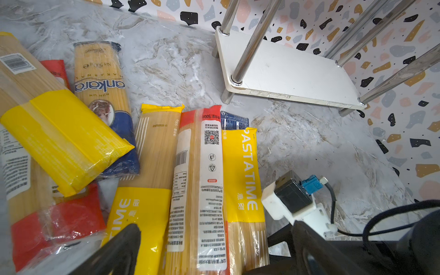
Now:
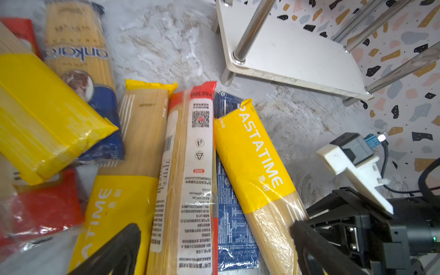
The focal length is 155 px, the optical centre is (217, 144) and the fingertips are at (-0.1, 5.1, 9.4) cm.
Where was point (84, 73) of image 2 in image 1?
[106, 102]
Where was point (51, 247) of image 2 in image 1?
[78, 251]
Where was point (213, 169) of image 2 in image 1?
[224, 179]
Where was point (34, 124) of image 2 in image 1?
[70, 147]
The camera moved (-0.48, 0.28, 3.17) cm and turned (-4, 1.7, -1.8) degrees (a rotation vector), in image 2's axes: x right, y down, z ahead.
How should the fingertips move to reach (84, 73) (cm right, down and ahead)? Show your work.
In image 1: (106, 102)
Lens distortion: small
Corrected for the turn = (106, 102) rotated by (4, -1.7, 1.8) degrees = (98, 85)
Parallax in x = 98 - 84 = 14 px
Pixels from centre = 98 - 217 = -119 px
Depth = (focal length * move right - pixels from centre * move ahead) / parallax = (155 * (-0.48) - (-119) * 3.17) / 14 = (-74.4 - (-377.23)) / 14 = 302.83 / 14 = 21.6 cm
Right of the camera: about -18.5 cm
Down from the camera: about -9.3 cm
Offset = (right, down, depth) - fingertips = (-18.5, -9.3, 21.6) - (-0.1, 5.1, 9.4) = (-18.4, -14.4, 12.2) cm
Would the fingertips close on that exact spot? no
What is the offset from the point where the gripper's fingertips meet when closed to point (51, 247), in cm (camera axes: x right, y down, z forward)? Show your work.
In image 1: (78, 251)
Lens distortion: small
Corrected for the turn = (78, 251) rotated by (4, -1.7, 1.8) degrees = (73, 234)
Parallax in x = 73 - 51 = 22 px
Pixels from centre = 73 - 217 = -144 px
Depth = (focal length * move right - pixels from centre * move ahead) / parallax = (155 * (-0.48) - (-144) * 3.17) / 22 = (-74.4 - (-456.48)) / 22 = 382.08 / 22 = 17.4 cm
Right of the camera: about -18.8 cm
Down from the camera: about 10.9 cm
Offset = (right, down, depth) - fingertips = (-18.8, 10.9, 17.4) - (-0.1, 5.1, 9.4) = (-18.7, 5.8, 8.0) cm
Would the fingertips close on that exact spot? no
